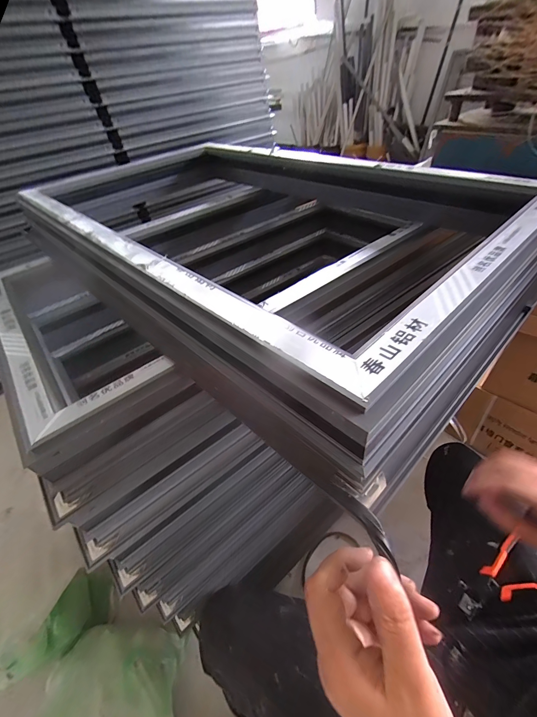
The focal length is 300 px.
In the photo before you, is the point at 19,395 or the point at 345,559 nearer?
the point at 345,559

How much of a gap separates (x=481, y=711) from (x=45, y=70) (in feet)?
6.940

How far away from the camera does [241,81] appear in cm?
169.7

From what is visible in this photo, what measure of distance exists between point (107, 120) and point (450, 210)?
1.539m

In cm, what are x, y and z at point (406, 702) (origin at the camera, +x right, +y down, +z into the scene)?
(7.2, 18.0, 13.5)

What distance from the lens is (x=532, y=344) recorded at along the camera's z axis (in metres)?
0.694

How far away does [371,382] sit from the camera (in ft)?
0.611

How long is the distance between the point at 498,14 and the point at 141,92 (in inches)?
54.45

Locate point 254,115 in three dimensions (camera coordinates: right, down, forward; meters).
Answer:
(-0.051, -1.330, 1.829)

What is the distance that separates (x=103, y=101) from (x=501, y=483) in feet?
6.155

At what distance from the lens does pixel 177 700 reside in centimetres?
63.9

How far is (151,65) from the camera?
1.502 metres

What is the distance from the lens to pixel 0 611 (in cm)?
65.6

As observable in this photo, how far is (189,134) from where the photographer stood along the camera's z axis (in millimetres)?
1722

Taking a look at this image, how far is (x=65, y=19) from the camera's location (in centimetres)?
127.3

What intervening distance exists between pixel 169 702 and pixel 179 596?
32.8cm

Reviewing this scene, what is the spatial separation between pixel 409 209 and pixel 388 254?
0.474ft

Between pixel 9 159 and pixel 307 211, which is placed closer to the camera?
pixel 307 211

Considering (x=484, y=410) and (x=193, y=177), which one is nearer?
(x=484, y=410)

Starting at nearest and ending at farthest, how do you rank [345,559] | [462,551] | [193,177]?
[345,559], [462,551], [193,177]

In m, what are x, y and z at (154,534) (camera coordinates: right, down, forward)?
(-0.150, 0.243, 0.410)

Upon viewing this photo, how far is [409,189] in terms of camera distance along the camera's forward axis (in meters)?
0.533

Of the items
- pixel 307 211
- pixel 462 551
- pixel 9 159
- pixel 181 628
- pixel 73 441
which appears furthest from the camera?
pixel 9 159
